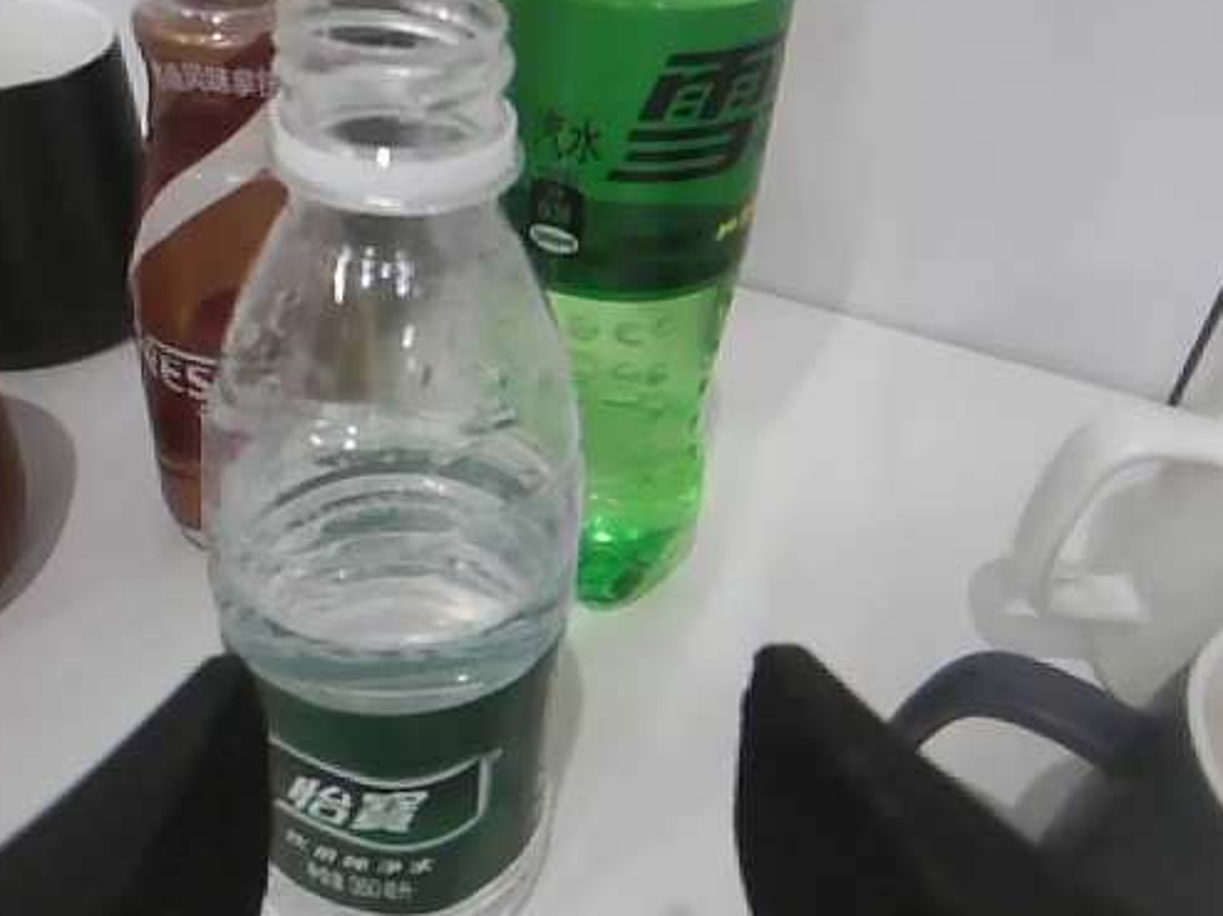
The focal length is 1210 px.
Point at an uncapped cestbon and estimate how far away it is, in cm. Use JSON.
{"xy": [393, 490], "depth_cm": 15.6}
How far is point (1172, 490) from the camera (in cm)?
26.3
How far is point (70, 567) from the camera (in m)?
0.305
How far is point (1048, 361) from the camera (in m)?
0.409
